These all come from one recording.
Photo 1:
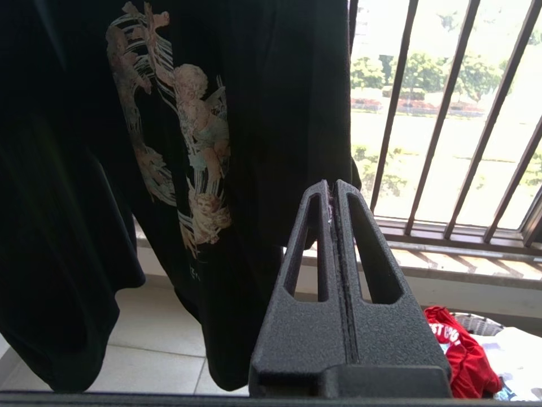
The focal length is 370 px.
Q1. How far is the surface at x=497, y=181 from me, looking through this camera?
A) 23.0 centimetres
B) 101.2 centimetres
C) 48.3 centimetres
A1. B

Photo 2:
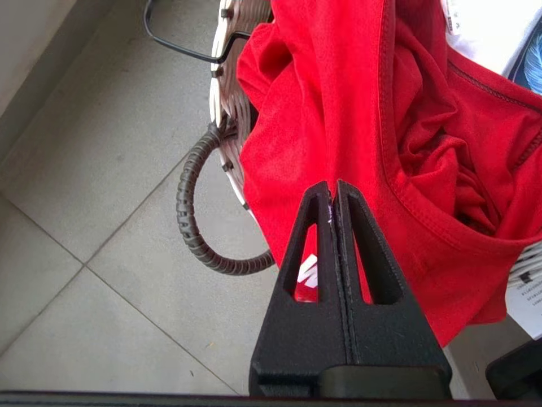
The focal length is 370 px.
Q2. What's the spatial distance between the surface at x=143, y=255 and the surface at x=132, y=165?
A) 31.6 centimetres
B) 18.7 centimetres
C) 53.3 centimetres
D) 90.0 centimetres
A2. B

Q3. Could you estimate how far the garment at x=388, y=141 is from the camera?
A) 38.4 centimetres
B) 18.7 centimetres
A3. B

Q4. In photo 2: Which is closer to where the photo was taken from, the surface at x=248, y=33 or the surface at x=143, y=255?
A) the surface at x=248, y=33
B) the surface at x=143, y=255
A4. A

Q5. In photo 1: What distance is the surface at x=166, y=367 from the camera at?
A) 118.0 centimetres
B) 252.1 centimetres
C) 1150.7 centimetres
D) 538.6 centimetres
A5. A

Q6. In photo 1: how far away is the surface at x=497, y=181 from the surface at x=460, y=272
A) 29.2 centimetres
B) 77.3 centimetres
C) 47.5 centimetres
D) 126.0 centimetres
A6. A

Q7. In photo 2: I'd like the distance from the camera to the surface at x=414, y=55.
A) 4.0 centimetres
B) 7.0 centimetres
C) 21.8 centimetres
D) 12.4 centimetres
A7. C

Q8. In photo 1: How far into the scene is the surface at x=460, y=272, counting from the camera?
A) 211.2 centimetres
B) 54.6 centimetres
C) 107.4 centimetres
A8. C

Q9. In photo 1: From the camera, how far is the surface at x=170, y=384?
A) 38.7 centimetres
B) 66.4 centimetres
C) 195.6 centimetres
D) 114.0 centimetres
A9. D

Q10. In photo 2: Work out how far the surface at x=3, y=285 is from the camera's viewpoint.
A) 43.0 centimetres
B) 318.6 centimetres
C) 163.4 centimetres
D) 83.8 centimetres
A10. D

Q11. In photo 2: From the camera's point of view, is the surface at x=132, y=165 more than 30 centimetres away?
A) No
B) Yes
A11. B

